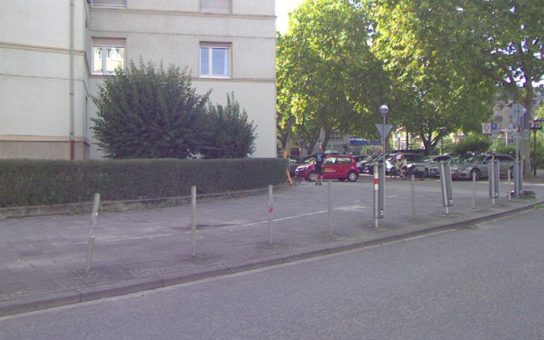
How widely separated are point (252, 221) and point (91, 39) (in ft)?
53.6

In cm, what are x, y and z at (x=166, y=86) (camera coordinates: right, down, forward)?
(-334, -251, 1574)

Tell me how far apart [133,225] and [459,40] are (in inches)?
961

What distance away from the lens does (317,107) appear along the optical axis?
63.4 m

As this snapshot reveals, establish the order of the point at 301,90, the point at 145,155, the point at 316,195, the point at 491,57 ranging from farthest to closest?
the point at 301,90, the point at 491,57, the point at 316,195, the point at 145,155

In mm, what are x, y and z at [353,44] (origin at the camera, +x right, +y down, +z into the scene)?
(6386, -9683, 41854)

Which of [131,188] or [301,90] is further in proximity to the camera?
[301,90]

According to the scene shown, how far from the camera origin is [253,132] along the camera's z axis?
65.9 ft

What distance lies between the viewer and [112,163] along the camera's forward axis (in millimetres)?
11735

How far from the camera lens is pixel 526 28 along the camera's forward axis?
30.1 m

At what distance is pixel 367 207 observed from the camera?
12731mm

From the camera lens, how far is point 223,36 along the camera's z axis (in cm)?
2448

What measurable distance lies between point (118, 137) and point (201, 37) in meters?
10.8

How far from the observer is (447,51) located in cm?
2836

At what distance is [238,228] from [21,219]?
4138mm

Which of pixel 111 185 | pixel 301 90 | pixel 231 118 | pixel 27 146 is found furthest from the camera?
pixel 301 90

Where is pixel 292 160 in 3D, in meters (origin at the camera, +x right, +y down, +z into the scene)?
(1.28, -0.64, 34.75)

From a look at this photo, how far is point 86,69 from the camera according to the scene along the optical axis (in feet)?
71.6

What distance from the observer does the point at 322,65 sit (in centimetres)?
4308

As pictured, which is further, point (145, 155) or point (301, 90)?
point (301, 90)

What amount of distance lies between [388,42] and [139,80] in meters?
22.2

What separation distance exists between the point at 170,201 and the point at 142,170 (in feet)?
3.47

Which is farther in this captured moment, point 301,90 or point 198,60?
point 301,90
